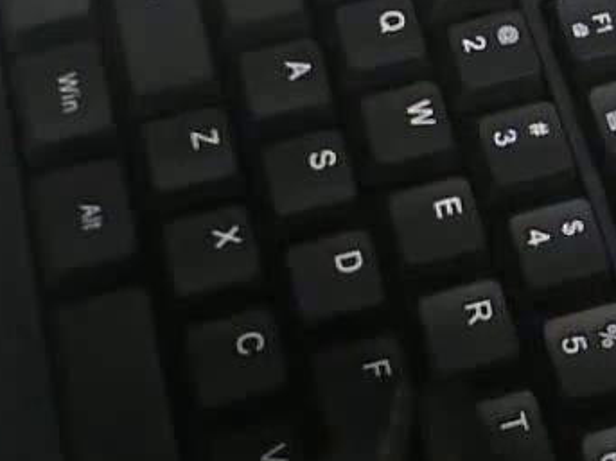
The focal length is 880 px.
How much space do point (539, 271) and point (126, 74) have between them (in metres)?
0.081

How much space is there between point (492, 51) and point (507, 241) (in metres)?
0.036

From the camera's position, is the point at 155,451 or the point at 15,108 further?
the point at 15,108

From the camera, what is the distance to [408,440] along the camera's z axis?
0.316 ft

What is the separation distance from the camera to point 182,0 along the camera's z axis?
0.546ft

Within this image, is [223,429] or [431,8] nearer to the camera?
[223,429]

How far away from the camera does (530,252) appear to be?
145 mm

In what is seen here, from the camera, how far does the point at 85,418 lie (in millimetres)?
146

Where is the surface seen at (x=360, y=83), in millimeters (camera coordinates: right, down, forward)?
(9, -26, 159)

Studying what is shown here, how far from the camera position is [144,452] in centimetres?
14.2

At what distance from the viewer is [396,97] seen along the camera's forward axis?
156 mm

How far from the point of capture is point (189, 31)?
0.539 ft

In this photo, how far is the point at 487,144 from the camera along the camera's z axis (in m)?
0.151

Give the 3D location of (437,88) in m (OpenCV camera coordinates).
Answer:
(0.023, -0.025, 0.156)

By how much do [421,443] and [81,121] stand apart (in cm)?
9.3

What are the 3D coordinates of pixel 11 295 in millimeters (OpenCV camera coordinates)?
(-49, 11, 156)

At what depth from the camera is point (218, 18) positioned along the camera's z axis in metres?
0.166

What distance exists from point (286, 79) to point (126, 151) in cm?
3.1

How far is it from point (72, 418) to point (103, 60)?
64mm

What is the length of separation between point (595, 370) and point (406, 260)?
0.035m
